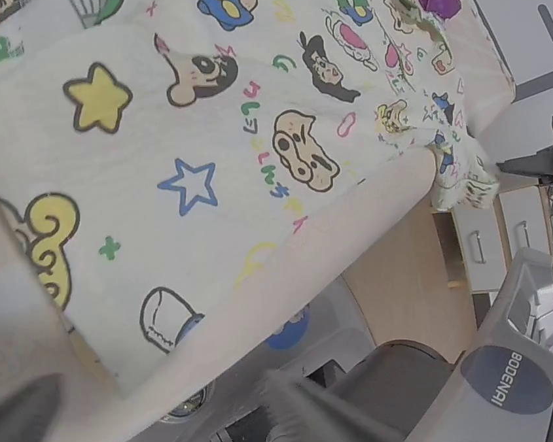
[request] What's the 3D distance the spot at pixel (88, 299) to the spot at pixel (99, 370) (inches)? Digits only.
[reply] 1.0
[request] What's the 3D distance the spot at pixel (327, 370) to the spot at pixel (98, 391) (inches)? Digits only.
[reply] 15.5
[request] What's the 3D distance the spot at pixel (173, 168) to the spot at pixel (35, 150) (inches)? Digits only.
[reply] 2.0
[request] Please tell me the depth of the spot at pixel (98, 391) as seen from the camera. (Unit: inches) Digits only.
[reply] 3.8
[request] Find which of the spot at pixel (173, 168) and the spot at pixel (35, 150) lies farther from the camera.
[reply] spot at pixel (173, 168)
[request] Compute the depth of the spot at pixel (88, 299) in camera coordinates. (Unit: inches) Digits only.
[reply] 3.7
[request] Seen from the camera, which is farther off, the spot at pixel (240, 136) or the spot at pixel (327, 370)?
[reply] spot at pixel (327, 370)
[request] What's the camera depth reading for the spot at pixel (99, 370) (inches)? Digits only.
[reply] 3.9
